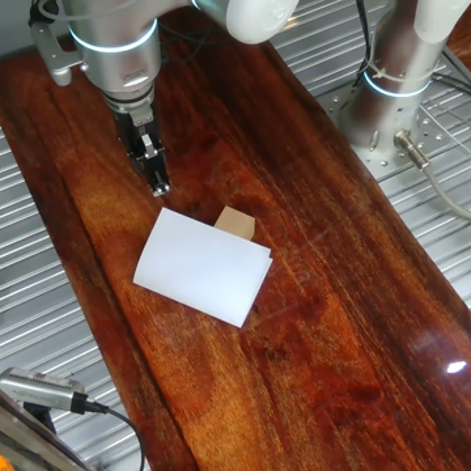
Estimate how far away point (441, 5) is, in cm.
88.6
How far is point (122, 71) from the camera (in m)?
0.71
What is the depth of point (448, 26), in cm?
95.1
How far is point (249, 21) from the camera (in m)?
0.62
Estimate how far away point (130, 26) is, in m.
0.66
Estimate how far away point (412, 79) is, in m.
1.04
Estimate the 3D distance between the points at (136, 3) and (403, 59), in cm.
52.8
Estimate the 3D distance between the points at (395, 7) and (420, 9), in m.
0.06
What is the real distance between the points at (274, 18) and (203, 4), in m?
0.08
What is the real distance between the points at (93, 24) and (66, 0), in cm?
3.6
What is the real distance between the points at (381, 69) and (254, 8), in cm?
49.3
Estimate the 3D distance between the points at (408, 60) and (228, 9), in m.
0.48
